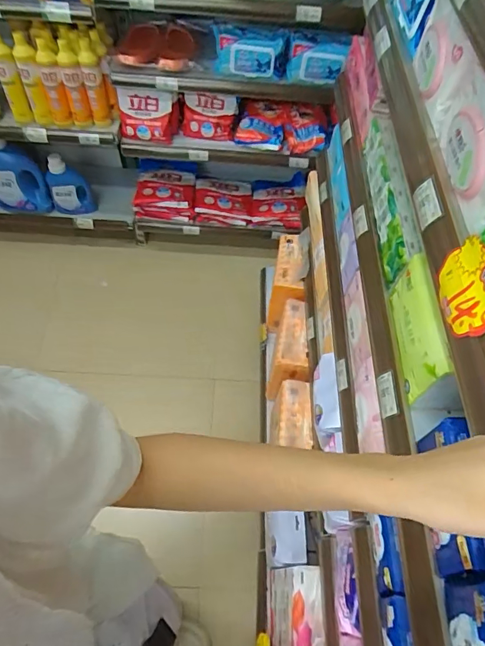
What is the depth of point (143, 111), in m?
1.25
